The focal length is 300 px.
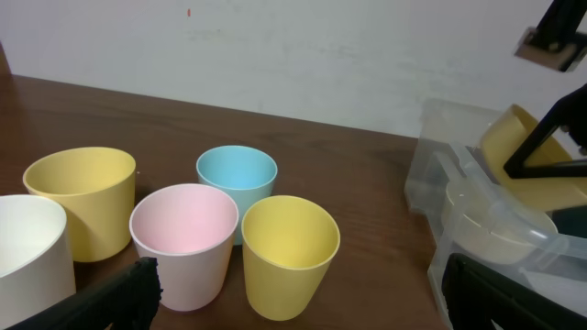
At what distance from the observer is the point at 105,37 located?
0.54 meters

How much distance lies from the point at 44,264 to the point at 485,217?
30.1 cm

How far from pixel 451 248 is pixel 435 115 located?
15.9cm

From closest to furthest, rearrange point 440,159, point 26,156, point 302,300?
point 302,300
point 440,159
point 26,156

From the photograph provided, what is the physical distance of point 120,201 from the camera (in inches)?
10.23

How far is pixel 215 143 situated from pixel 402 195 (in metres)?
0.30

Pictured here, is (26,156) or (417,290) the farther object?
(26,156)

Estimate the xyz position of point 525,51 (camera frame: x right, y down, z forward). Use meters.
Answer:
(0.184, -0.091, 0.236)

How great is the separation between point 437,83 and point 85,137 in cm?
60.4

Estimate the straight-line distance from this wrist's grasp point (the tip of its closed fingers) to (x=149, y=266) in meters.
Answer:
0.04

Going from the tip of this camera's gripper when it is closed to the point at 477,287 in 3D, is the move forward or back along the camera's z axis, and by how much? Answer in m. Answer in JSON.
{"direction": "back", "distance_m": 0.018}

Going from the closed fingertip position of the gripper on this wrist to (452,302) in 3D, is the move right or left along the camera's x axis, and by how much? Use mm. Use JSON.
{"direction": "right", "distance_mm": 50}

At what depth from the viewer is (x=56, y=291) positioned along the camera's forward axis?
193mm

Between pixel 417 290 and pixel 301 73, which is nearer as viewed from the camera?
pixel 417 290

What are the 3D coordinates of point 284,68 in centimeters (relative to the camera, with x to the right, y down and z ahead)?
(-2.0, -18.2, 55.5)

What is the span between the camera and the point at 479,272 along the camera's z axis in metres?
0.08

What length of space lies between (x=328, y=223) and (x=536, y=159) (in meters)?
0.19

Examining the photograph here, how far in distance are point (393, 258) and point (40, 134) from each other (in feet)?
1.70

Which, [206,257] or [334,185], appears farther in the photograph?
[334,185]

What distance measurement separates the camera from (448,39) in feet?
1.70

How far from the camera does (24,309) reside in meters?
0.18

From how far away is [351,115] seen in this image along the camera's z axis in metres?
0.60

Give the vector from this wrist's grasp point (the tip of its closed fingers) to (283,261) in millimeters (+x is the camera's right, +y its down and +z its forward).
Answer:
(-10, 58, 189)

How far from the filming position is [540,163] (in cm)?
25.3

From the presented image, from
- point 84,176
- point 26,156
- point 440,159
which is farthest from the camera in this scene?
point 26,156

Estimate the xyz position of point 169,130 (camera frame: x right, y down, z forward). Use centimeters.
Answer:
(-21.1, -5.9, 49.6)

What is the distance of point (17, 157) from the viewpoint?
383 mm
